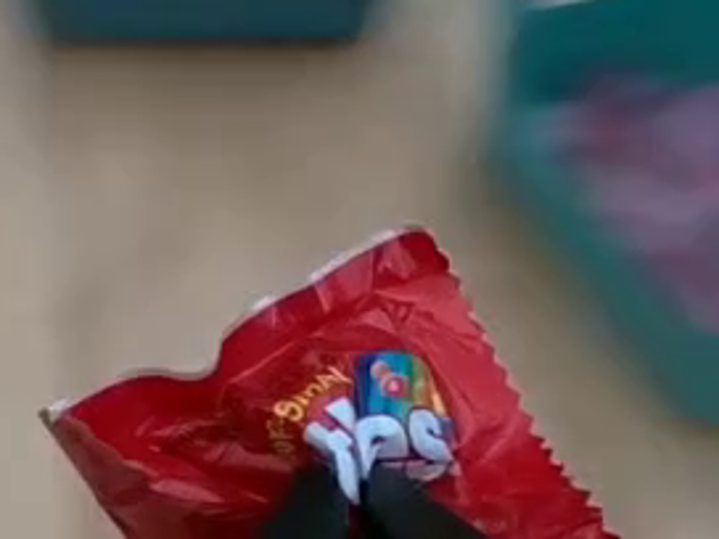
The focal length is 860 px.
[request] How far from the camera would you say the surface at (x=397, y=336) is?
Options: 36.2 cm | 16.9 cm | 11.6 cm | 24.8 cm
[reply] 11.6 cm
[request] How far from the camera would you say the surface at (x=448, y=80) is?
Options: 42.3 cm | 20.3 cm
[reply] 42.3 cm
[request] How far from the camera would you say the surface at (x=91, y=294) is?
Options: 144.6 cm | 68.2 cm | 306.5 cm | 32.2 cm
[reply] 32.2 cm
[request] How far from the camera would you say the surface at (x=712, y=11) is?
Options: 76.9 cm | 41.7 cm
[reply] 41.7 cm
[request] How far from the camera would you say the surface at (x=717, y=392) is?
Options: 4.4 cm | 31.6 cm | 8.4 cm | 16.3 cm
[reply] 31.6 cm
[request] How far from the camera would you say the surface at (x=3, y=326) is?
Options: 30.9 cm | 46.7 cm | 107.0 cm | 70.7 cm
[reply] 30.9 cm
